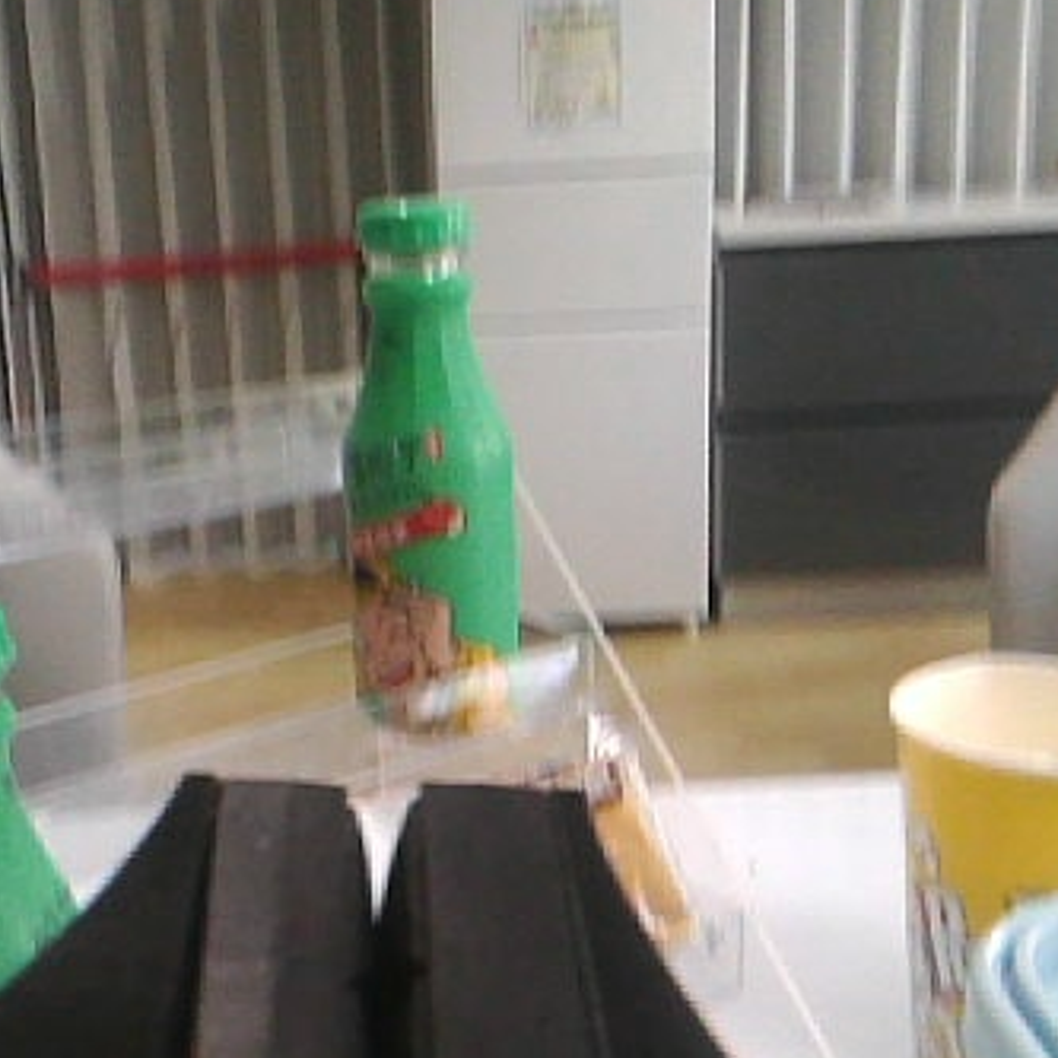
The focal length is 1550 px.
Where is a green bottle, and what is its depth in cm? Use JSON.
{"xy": [427, 436], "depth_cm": 55.5}
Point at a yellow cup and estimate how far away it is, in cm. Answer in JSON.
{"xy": [1050, 770], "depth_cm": 58.2}
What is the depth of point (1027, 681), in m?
0.682
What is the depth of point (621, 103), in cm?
320.0
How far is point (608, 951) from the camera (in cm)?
9.3
